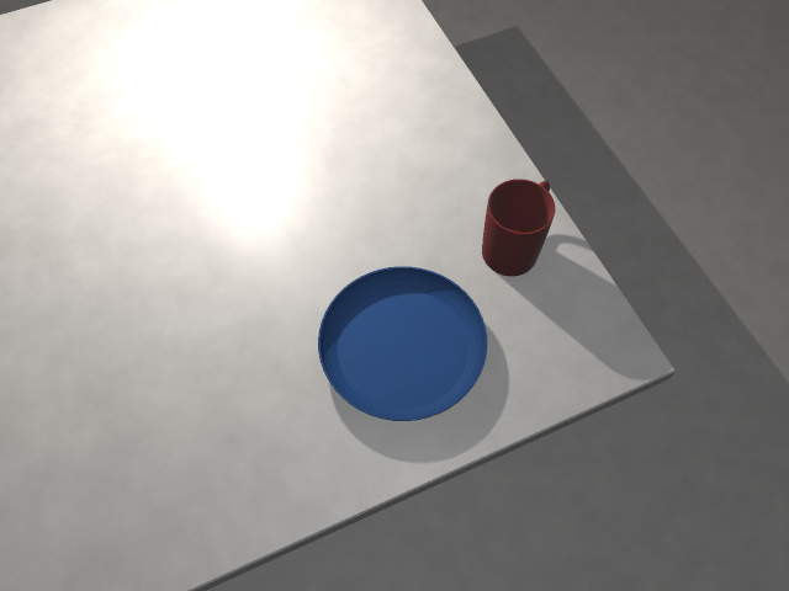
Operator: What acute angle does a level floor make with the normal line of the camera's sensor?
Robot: ~62 degrees.
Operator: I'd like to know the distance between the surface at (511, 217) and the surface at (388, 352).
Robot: ~24 cm.
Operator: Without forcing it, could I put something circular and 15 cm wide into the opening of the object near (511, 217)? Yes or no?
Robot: No.
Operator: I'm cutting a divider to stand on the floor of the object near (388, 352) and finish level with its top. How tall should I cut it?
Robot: ~2 cm.
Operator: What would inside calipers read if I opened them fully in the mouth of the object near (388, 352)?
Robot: ~19 cm.
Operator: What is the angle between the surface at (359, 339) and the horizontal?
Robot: ~0 degrees.
